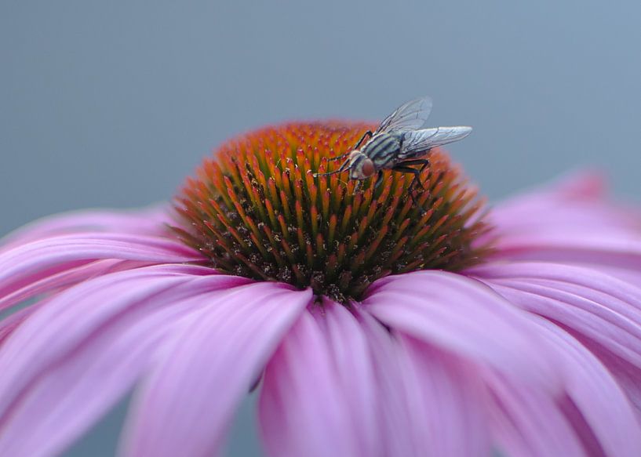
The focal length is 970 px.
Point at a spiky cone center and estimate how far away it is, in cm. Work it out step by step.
Pixel: (324, 213)
Endpoints: (176, 199), (486, 230)
Size in the image = √((486 - 176)² + (230 - 199)²) = 312 px
True size ≈ 2.8 cm
Distance from the camera = focal length × true size / size in the image = 970 × 2.8 / 312 = 8.7 cm
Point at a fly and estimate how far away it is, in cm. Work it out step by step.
Pixel: (397, 145)
Endpoints: (314, 175), (471, 128)
Size in the image = √((471 - 314)² + (175 - 128)²) = 164 px
True size ≈ 1.5 cm
Distance from the camera = focal length × true size / size in the image = 970 × 1.5 / 164 = 8.9 cm
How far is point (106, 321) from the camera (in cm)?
7.0
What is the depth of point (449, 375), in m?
0.07
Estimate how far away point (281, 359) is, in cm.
6.9
